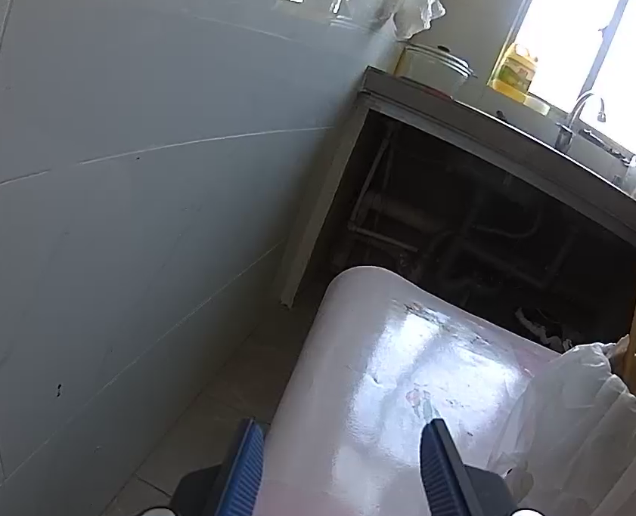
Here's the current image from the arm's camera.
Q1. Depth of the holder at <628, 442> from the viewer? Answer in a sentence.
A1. Looking through the camera, the holder at <628, 442> is about 0.192 m away.

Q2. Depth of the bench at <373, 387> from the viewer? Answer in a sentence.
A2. Looking through the camera, the bench at <373, 387> is about 0.418 m away.

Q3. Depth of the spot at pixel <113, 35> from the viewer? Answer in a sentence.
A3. Looking through the camera, the spot at pixel <113, 35> is about 0.296 m away.

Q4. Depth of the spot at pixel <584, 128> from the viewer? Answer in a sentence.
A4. Looking through the camera, the spot at pixel <584, 128> is about 1.597 m away.

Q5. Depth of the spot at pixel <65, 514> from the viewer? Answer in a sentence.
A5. Looking through the camera, the spot at pixel <65, 514> is about 0.491 m away.

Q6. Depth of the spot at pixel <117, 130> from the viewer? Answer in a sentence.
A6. Looking through the camera, the spot at pixel <117, 130> is about 0.359 m away.

